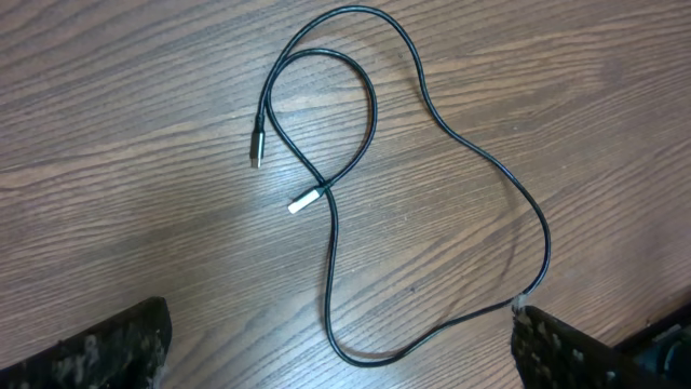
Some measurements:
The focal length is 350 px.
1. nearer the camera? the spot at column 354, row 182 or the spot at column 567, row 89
the spot at column 354, row 182
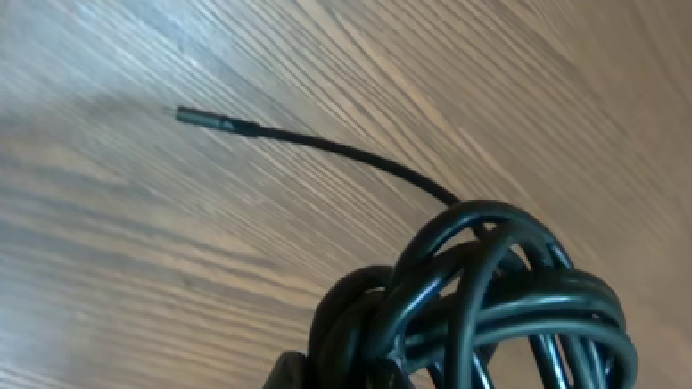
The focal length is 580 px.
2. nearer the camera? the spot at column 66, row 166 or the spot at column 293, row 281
the spot at column 66, row 166
